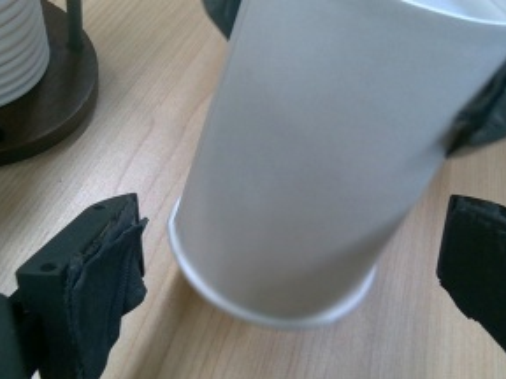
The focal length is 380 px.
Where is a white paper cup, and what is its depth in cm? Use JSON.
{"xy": [352, 76], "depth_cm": 6.8}
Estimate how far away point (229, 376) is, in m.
0.149
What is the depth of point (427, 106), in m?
0.070
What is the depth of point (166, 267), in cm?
16.2
